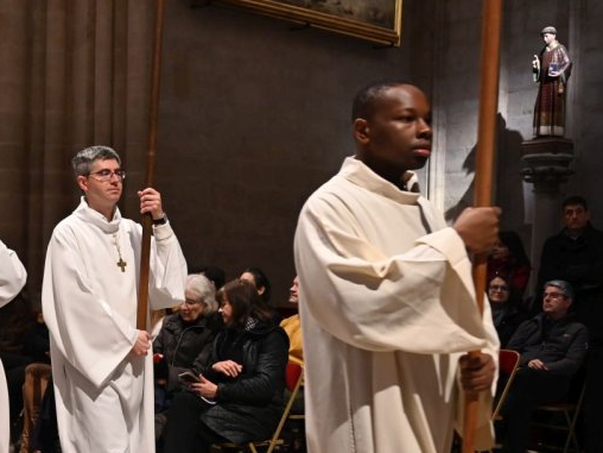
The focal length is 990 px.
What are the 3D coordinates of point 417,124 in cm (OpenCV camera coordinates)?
(28, -25, 257)

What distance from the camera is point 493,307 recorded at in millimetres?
7295

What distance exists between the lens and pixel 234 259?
9.26 meters

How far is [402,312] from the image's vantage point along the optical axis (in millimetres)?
2332

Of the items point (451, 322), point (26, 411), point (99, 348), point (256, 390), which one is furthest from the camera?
point (26, 411)

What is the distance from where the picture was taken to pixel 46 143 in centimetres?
804

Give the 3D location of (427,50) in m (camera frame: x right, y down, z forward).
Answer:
(1.51, -2.14, 12.76)

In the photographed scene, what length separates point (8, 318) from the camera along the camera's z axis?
6375 millimetres

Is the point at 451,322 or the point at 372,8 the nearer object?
the point at 451,322

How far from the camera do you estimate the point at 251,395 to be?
495cm

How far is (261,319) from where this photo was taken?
5.21m

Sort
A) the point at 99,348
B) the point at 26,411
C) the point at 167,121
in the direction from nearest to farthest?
1. the point at 99,348
2. the point at 26,411
3. the point at 167,121

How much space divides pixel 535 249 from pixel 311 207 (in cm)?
890

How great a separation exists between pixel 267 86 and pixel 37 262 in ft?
9.77

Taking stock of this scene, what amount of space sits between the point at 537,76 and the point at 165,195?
4.22 meters

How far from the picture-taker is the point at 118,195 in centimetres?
409

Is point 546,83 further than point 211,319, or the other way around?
point 546,83

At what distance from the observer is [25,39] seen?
8.05 metres

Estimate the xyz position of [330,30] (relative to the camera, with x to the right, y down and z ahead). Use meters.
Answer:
(0.26, -1.90, 9.99)

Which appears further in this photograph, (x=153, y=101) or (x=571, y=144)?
(x=571, y=144)

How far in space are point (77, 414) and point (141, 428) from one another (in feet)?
0.88

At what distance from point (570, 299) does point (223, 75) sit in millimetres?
3940

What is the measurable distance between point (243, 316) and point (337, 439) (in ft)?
9.18
